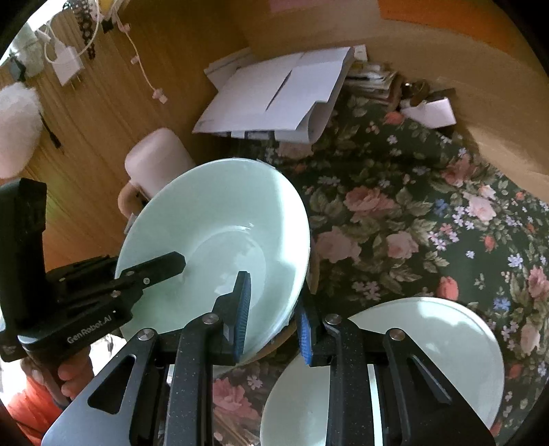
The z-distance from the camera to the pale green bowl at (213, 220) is 0.176 m.
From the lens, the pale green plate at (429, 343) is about 0.114 m away.
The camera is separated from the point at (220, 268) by 0.162 m.
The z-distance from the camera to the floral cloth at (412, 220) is 0.196 m.
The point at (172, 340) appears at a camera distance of 0.069 m.
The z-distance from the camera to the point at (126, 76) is 0.184 m.
